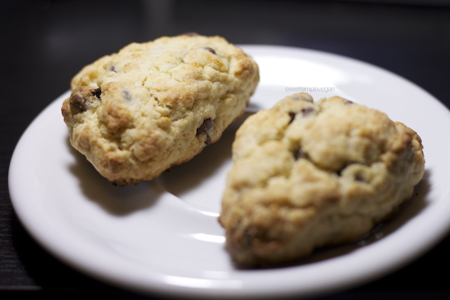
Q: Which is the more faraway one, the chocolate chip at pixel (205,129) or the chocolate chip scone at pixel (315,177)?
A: chocolate chip
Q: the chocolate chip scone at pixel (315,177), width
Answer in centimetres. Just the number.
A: 8.0
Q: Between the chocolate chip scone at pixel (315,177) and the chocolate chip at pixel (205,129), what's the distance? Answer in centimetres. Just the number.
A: 7.8
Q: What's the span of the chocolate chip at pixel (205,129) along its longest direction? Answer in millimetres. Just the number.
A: 12
